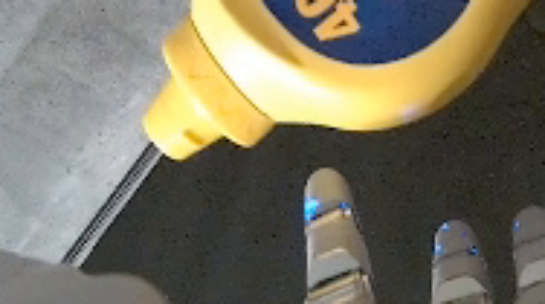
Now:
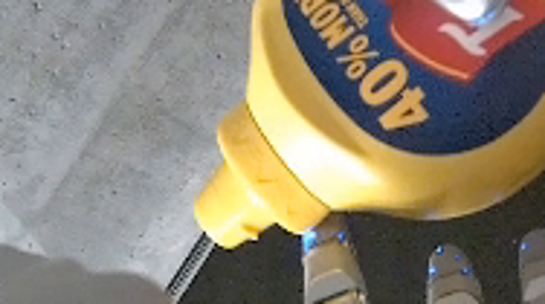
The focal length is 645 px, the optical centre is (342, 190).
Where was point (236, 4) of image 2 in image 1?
out of view
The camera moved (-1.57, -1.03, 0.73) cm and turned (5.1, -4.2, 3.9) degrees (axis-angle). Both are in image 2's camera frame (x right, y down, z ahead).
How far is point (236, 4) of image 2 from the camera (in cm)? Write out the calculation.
Same point in image 1: out of view, so can't triangulate
Depth ≈ 93.6 cm
